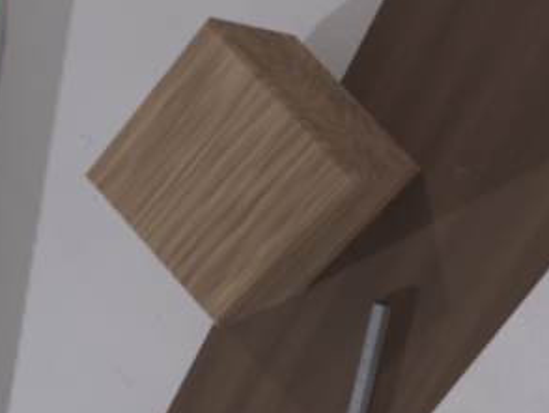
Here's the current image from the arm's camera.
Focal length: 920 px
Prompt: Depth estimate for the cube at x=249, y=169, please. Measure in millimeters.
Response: Approximately 175 mm.

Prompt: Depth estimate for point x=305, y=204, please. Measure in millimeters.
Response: Approximately 171 mm.

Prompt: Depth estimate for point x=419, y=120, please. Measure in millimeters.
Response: Approximately 204 mm.

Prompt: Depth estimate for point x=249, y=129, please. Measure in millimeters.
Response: Approximately 174 mm.

